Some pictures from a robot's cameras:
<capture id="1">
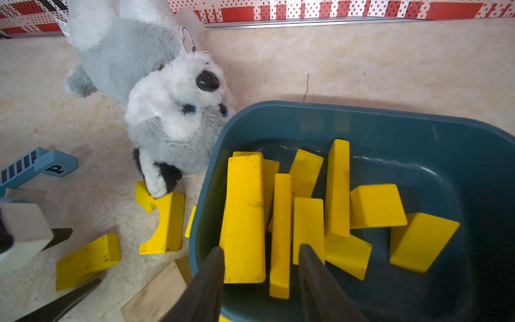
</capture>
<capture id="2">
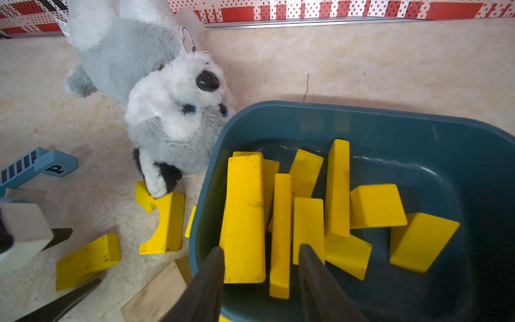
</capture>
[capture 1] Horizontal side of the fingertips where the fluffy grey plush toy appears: left
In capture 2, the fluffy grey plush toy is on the left.
